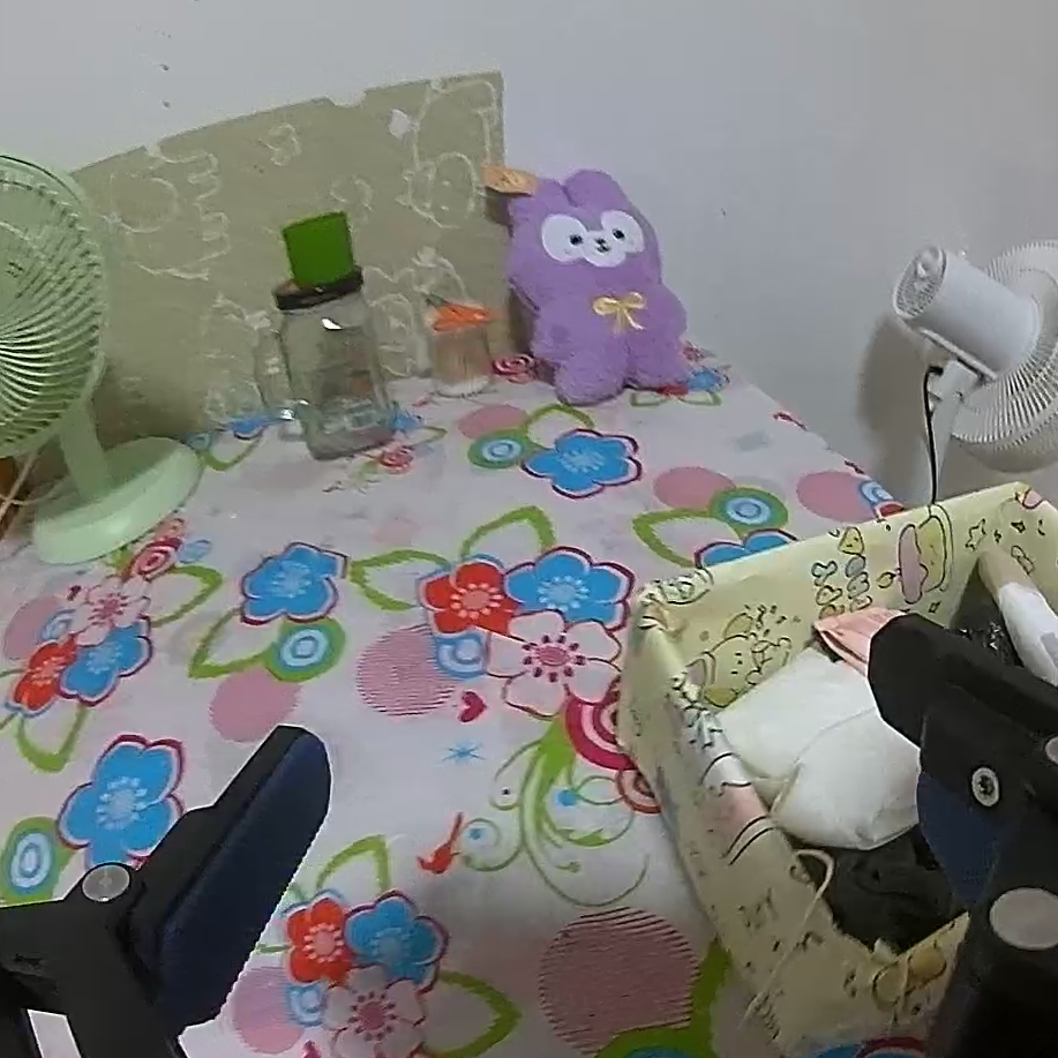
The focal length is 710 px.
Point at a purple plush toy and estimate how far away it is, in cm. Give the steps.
Location: (583, 253)
Edges: (529, 307), (660, 265)
Size in the image = √((660 - 529)² + (307 - 265)²) = 138 px
True size ≈ 12.0 cm
Distance = focal length · true size / size in the image = 710 · 12.0 / 138 = 61.7 cm
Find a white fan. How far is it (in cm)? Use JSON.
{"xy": [1030, 330], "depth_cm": 67.6}
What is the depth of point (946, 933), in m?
0.139
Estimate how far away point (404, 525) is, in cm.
45.8
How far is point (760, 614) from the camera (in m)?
0.263
